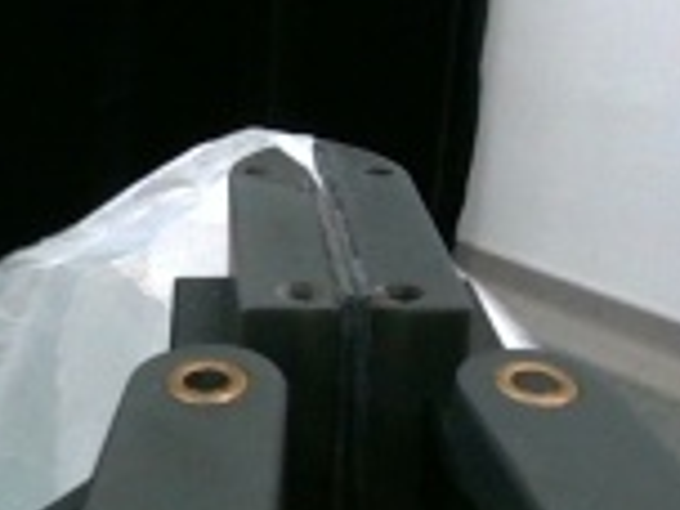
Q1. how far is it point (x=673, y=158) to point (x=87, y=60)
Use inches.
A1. 41.5 in

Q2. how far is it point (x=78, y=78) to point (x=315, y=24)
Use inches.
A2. 16.0 in

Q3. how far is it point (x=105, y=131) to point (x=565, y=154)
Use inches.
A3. 35.7 in

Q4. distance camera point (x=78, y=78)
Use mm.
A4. 1465 mm

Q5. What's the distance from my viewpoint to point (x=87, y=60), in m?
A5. 1.467 m

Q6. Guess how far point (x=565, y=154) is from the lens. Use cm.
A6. 194.0 cm

